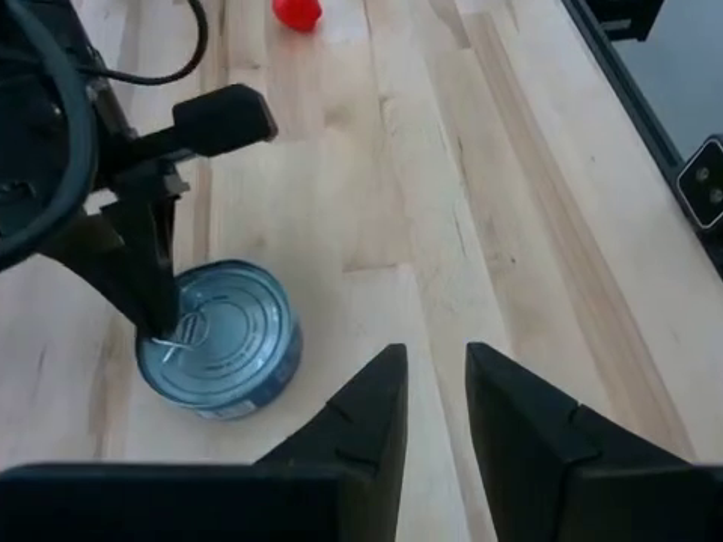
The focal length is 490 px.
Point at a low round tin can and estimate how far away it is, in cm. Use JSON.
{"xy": [220, 368], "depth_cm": 25.4}
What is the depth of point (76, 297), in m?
0.310
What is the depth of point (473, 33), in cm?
42.6
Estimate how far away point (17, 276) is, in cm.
32.0
